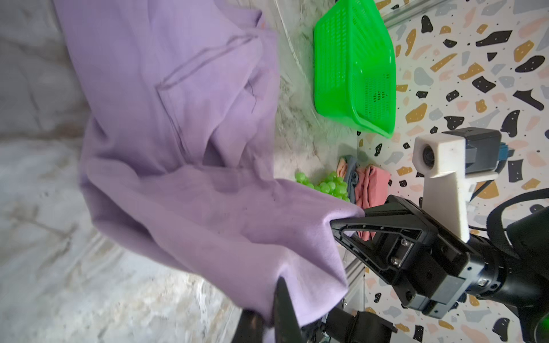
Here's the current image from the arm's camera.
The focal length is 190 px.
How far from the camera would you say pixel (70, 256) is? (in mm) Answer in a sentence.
Relative to the camera, pixel (70, 256) sits at a depth of 162 mm.

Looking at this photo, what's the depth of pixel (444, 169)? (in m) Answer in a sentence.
Looking through the camera, pixel (444, 169) is about 0.158 m away.

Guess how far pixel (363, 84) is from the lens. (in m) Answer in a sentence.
Pixel (363, 84) is at a depth of 0.642 m.

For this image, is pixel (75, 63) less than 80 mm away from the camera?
No.

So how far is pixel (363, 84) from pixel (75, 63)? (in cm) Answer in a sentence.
The straight-line distance between pixel (363, 84) and pixel (75, 63) is 70.6 cm.

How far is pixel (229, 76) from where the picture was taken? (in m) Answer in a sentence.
From where the picture was taken, pixel (229, 76) is about 0.233 m away.

